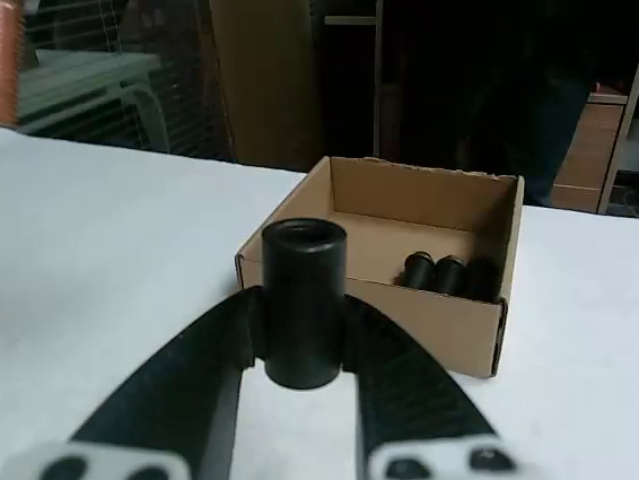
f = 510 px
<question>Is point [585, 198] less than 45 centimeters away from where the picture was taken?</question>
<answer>no</answer>
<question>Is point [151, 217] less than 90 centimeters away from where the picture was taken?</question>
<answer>yes</answer>
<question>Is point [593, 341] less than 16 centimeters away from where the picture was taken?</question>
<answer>no</answer>
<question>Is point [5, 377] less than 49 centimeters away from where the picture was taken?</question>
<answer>yes</answer>
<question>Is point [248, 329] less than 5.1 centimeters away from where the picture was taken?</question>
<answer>no</answer>
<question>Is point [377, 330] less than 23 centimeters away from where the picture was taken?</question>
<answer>yes</answer>
